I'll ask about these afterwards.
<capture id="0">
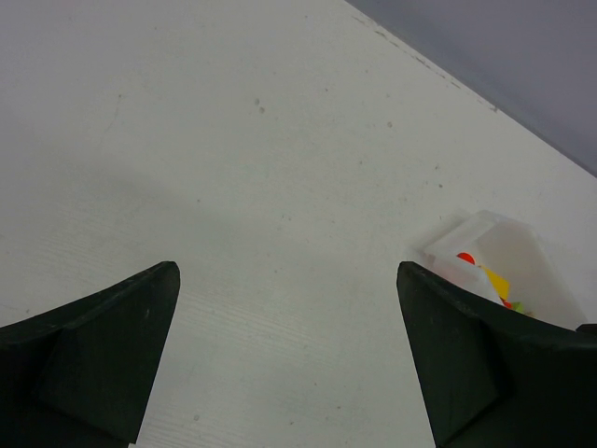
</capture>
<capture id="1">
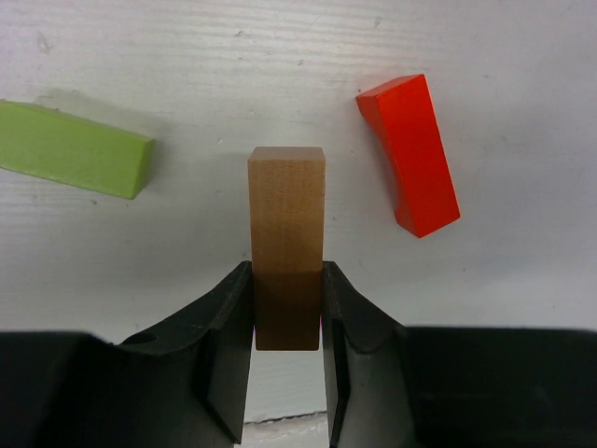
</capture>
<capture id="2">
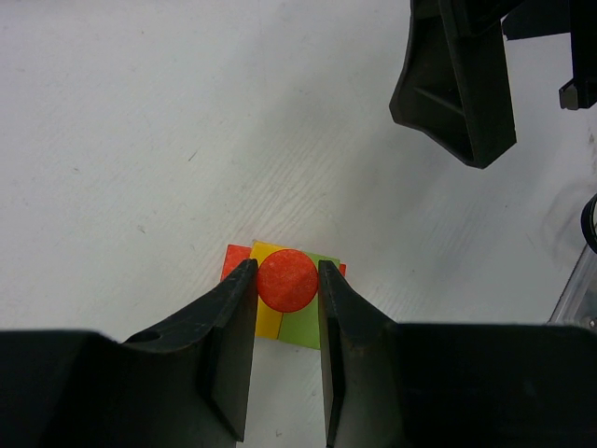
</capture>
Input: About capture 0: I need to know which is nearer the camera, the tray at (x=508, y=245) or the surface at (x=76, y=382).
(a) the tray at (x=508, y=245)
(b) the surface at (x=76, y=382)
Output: b
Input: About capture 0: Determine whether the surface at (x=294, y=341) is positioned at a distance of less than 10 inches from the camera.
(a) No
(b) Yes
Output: a
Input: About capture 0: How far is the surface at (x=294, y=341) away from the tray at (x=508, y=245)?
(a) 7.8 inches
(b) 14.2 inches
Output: b
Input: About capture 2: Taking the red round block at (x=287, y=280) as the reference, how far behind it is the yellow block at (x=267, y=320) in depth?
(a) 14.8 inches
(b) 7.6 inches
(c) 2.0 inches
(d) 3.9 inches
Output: c
